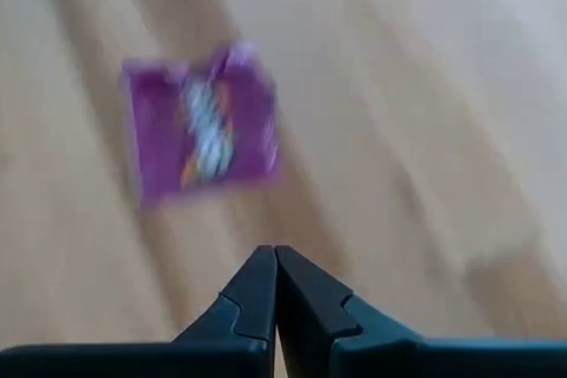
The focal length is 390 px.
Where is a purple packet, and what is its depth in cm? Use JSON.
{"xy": [203, 104], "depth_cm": 19.8}
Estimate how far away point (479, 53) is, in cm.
19.6
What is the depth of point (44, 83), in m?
0.206
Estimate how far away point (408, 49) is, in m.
0.199
